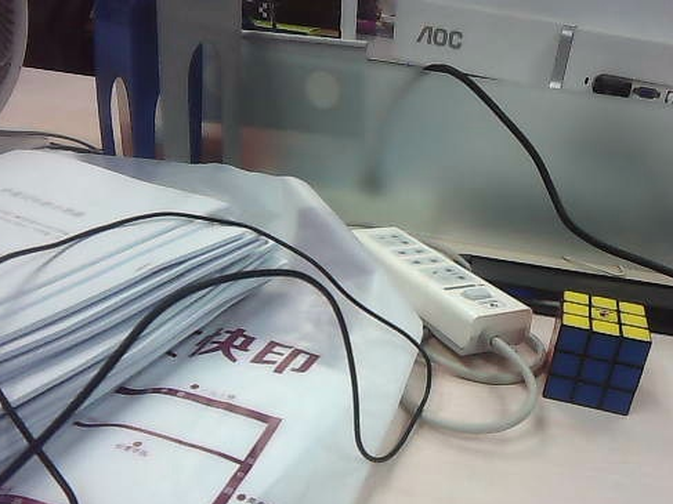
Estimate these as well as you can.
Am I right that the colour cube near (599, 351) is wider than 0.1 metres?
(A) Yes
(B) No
B
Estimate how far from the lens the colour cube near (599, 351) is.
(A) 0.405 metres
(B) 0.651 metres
A
